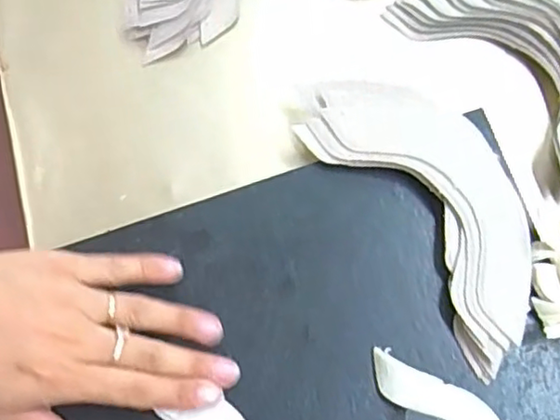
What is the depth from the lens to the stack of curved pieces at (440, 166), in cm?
35.8
